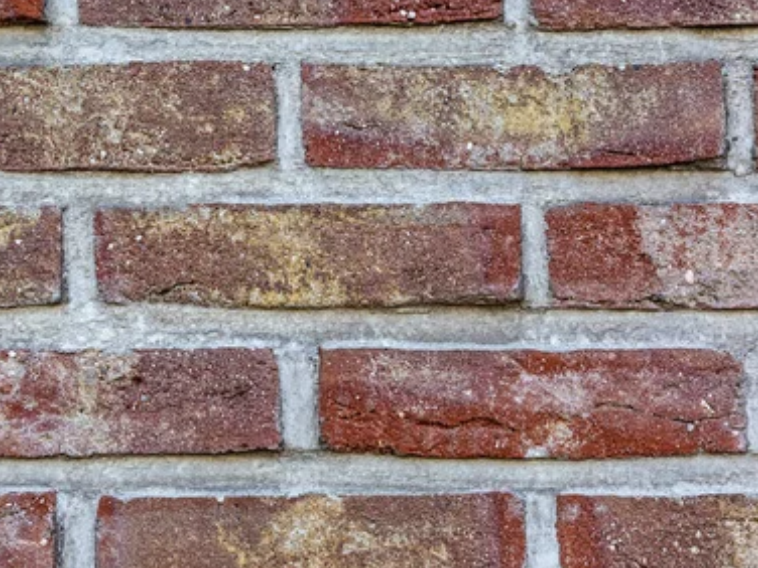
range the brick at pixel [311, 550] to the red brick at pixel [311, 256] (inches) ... 5.7
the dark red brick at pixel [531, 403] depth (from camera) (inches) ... 35.9
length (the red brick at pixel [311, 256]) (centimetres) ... 20.7
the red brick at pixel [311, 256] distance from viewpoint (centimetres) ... 91.2
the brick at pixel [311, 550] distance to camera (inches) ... 35.8
